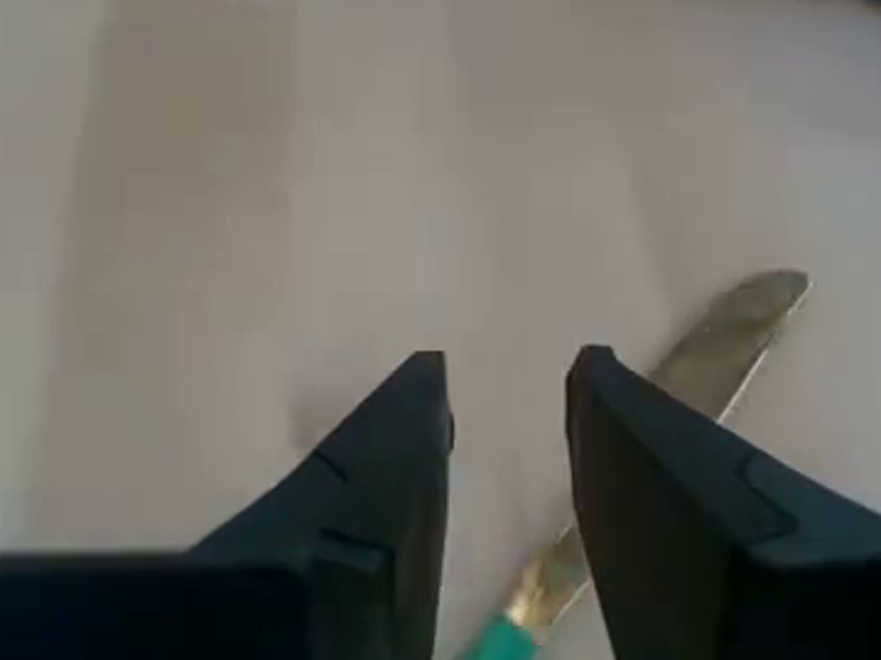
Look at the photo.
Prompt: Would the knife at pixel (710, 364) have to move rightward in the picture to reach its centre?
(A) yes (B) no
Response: B

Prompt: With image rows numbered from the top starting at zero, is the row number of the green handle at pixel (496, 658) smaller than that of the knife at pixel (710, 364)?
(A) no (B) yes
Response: A

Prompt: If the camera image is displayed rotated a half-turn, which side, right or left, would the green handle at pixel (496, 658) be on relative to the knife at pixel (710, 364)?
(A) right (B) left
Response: A

